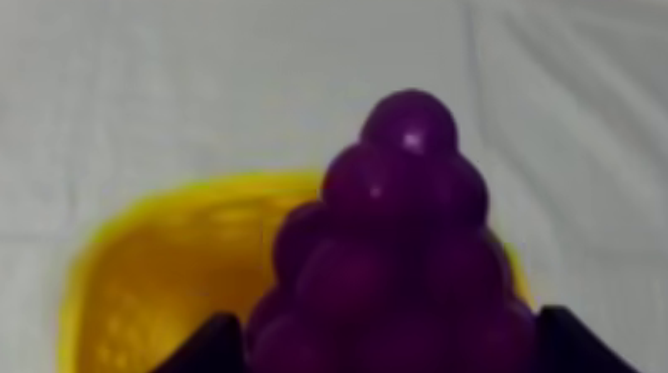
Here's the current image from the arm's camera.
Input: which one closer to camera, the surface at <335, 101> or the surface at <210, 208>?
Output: The surface at <210, 208>.
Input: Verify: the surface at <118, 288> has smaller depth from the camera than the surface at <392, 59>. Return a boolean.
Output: True
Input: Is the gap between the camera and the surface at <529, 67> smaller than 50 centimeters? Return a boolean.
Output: True
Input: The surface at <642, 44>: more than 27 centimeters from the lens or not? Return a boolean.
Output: True
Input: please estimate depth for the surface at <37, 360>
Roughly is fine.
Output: Approximately 31 centimeters.
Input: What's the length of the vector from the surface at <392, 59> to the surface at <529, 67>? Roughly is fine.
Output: Approximately 9 centimeters.
